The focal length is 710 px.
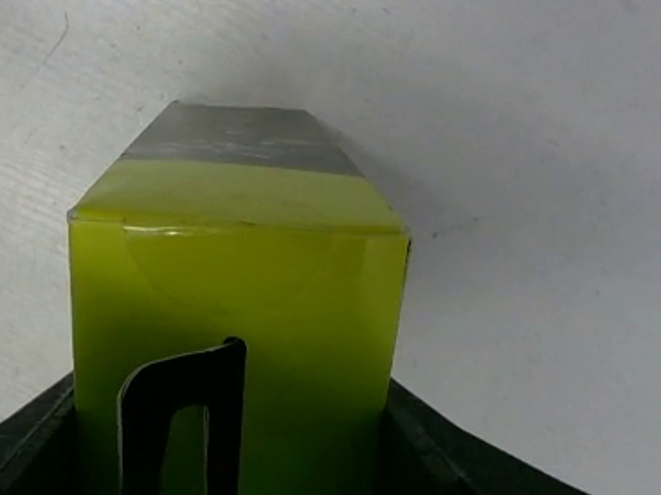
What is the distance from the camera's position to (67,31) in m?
0.26

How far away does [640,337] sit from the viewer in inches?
13.02

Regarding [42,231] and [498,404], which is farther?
[498,404]

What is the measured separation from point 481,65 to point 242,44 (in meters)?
0.09

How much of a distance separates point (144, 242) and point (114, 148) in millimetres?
186

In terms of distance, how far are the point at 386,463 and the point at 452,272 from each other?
227 millimetres

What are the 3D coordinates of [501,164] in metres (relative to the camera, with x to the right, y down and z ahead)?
(0.068, -0.033, 0.300)

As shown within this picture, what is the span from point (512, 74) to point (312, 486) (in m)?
0.21

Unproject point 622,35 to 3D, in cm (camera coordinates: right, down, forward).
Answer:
(11.0, -8.1, 29.0)

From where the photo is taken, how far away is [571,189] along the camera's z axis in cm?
30.6

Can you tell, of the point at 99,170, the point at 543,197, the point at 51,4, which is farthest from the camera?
the point at 543,197

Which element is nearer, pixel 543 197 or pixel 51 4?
pixel 51 4

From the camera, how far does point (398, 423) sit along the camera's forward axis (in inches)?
4.31

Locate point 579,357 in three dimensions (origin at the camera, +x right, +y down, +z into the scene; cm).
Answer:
(10.9, 4.9, 33.0)

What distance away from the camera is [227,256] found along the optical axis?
0.11m

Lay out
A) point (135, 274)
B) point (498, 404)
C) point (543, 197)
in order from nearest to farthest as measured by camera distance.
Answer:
point (135, 274) → point (543, 197) → point (498, 404)

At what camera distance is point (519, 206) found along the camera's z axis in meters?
0.31

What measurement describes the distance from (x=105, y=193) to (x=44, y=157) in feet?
0.59

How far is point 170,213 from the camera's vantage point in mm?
109

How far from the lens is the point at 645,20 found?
28.9 centimetres

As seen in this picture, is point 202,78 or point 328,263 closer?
point 328,263

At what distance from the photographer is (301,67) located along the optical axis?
0.915ft

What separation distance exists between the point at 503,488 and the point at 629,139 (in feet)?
0.83
